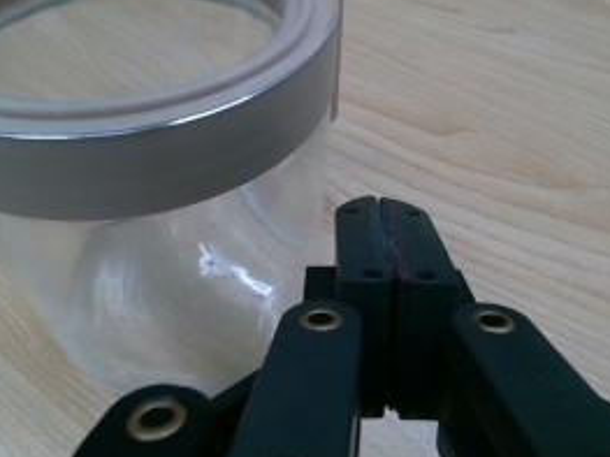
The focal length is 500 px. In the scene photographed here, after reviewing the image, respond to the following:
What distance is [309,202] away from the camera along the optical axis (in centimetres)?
17.8

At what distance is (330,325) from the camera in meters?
0.072

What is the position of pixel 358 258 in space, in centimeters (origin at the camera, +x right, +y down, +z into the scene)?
(0.9, 0.5, 8.5)

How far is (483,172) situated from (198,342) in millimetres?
126

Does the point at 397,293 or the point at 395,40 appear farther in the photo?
the point at 395,40

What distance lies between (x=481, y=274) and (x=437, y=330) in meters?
0.092

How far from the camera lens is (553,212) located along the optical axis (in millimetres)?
180

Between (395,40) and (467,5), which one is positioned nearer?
(395,40)

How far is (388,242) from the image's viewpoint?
0.093m

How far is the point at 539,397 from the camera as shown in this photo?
56 millimetres

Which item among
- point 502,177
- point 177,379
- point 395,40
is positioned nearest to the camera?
point 177,379

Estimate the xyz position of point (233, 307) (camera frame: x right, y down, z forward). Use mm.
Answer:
(-20, 22, 144)

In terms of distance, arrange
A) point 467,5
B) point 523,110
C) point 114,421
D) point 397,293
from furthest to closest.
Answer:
point 467,5 > point 523,110 > point 397,293 > point 114,421

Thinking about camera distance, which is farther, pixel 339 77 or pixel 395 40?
pixel 395 40

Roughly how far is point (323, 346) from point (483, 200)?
0.443ft

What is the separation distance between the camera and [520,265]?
0.541 feet

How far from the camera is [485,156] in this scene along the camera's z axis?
0.654 ft

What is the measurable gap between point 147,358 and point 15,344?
0.045 m

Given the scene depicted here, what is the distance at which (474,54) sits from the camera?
0.813 ft

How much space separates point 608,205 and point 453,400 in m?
0.147

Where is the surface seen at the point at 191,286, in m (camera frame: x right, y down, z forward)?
(-0.032, 0.017, 0.146)

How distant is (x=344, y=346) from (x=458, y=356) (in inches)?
0.64

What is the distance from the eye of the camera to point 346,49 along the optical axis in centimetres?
24.7
